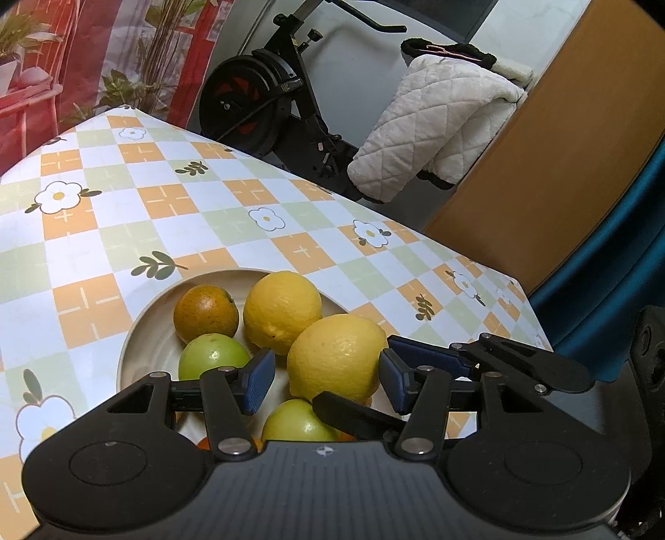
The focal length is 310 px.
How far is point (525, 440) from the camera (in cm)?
5.3
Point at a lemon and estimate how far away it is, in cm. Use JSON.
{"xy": [282, 304], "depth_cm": 19.5}
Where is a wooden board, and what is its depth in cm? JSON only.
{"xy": [566, 156], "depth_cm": 47.5}
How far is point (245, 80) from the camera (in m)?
1.003
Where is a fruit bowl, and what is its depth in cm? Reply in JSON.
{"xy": [153, 347], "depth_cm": 17.5}
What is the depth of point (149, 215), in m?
0.263
